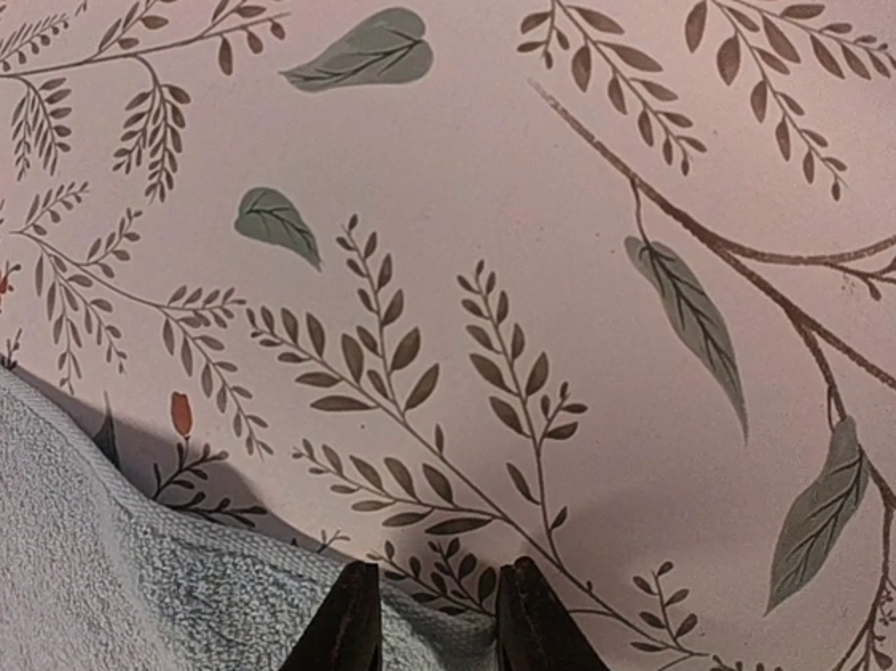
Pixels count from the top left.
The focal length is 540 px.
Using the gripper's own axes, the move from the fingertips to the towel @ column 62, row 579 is 113 millimetres left, 41 millimetres down and 15 millimetres forward.
